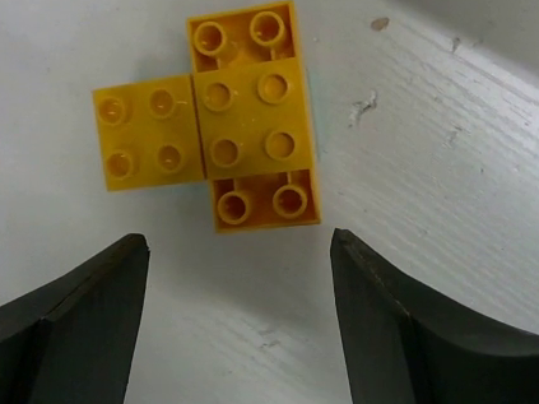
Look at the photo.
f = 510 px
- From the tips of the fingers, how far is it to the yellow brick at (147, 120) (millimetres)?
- About 45 millimetres from the yellow brick at (147, 120).
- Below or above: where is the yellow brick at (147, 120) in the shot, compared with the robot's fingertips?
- In the shot, the yellow brick at (147, 120) is above the robot's fingertips.
